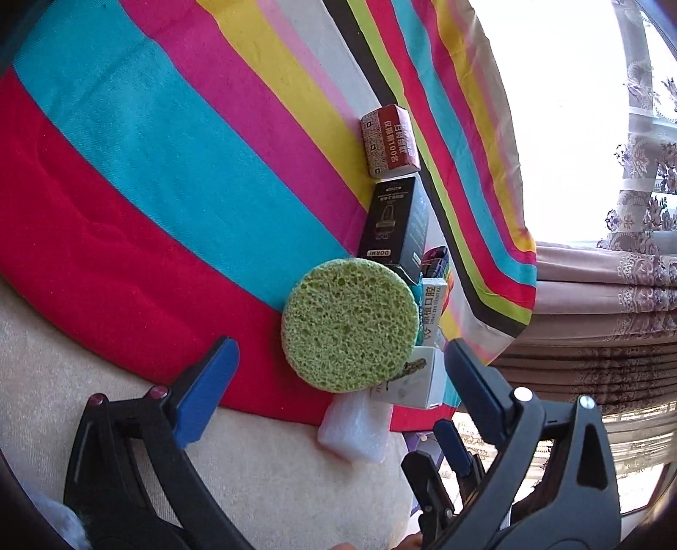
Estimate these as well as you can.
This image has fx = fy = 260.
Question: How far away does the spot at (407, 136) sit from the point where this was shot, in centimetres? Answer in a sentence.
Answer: The estimated depth of the spot at (407, 136) from the camera is 18.7 centimetres.

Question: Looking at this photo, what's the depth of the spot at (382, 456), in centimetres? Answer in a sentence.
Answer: The spot at (382, 456) has a depth from the camera of 14.7 centimetres.

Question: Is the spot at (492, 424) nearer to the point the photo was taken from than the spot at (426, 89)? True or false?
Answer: True

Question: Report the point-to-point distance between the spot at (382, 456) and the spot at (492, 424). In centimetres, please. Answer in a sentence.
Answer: The spot at (382, 456) and the spot at (492, 424) sit about 12.3 centimetres from each other.

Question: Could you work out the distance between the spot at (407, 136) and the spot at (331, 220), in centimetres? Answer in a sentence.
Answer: The actual distance between the spot at (407, 136) and the spot at (331, 220) is close to 9.5 centimetres.

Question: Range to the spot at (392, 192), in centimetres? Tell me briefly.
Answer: The depth of the spot at (392, 192) is 20.5 centimetres.

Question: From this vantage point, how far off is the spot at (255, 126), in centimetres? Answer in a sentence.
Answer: The range from the camera to the spot at (255, 126) is 12.5 centimetres.

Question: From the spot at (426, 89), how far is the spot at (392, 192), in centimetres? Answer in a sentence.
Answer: The 3D distance between the spot at (426, 89) and the spot at (392, 192) comes to 26.8 centimetres.

